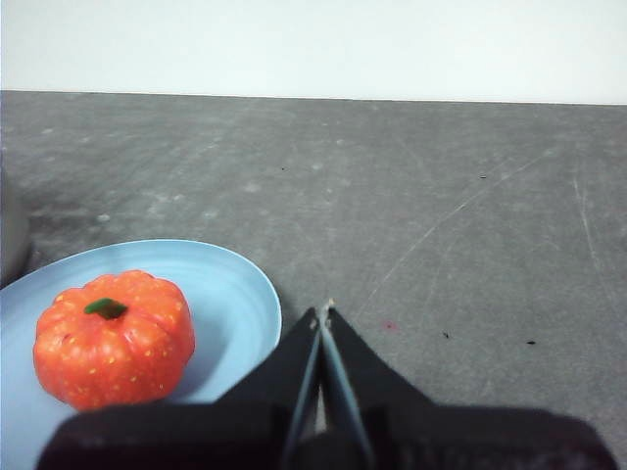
Where along the depth axis is the plate at (234, 295), counting from the camera? 317 millimeters
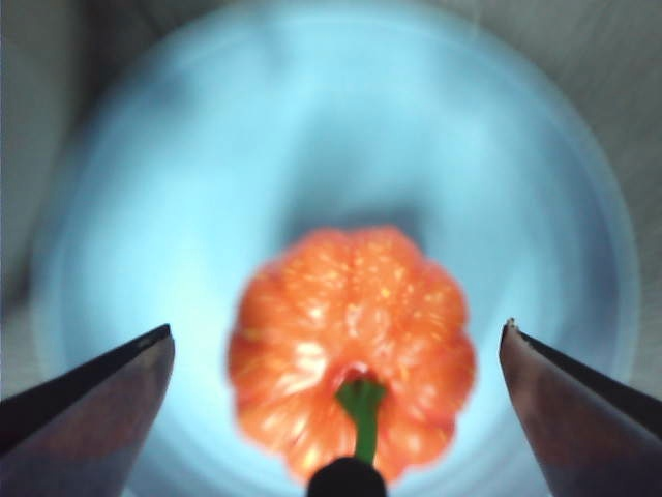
Where along the depth axis is the orange pumpkin at (351, 347), counting from the camera? 129 millimeters
